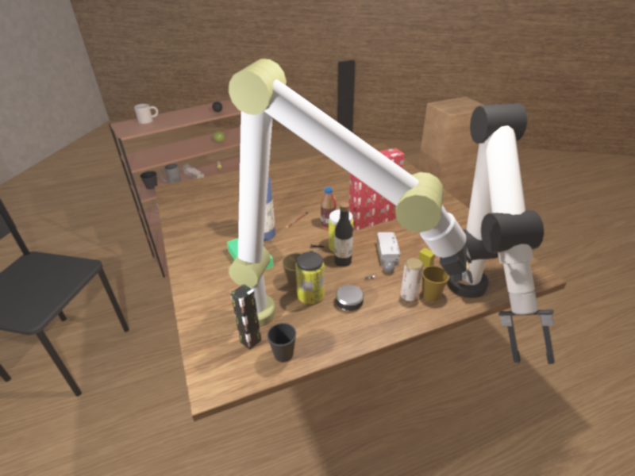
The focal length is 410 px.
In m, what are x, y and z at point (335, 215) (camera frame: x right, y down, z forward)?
(0.061, -0.077, 1.395)

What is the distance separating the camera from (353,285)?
131.5 centimetres

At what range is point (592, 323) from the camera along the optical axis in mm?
2138

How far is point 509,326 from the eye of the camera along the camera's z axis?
38.82 inches

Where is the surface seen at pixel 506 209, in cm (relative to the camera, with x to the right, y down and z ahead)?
(43.8, -6.5, 94.5)

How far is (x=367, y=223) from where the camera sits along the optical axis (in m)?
1.561

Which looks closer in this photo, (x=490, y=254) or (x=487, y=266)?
(x=490, y=254)

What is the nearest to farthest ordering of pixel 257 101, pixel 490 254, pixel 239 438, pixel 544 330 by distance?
1. pixel 257 101
2. pixel 544 330
3. pixel 490 254
4. pixel 239 438

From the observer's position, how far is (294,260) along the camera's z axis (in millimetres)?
1335

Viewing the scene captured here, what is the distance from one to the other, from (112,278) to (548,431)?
7.877 feet

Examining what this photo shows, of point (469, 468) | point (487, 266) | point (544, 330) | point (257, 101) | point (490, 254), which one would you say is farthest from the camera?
point (469, 468)

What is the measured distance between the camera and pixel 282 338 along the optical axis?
110.5 cm

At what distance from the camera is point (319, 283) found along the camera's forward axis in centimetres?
120.6

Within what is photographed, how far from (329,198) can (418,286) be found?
1.543 feet

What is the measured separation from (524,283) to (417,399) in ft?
3.480

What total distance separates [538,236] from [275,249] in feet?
2.795

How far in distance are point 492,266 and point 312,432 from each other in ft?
3.253

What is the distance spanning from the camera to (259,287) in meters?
1.125

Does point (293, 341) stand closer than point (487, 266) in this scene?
Yes

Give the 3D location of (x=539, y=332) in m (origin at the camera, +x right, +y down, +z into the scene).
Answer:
(1.141, 0.484, 2.098)

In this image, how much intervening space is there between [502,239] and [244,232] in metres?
0.600

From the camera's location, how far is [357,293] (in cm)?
123.3

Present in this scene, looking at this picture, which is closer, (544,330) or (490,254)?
(544,330)
